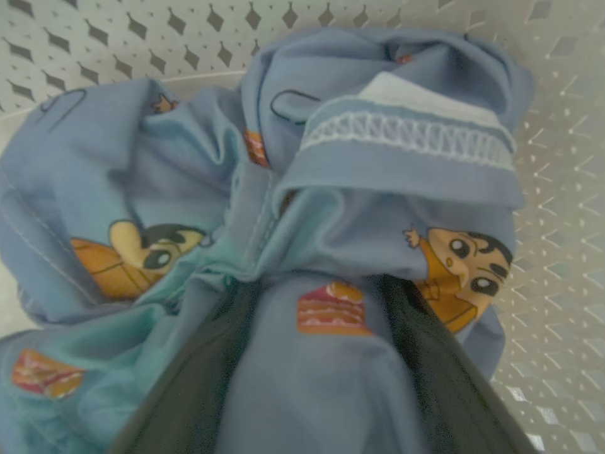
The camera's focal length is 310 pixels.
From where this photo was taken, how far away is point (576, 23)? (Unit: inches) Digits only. 4.6
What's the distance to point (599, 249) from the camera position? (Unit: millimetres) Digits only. 139
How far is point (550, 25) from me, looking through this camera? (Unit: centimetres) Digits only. 11.8
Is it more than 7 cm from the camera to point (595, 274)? yes
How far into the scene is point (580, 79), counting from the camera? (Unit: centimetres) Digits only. 12.4
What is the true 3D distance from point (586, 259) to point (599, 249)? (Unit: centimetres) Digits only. 0.8
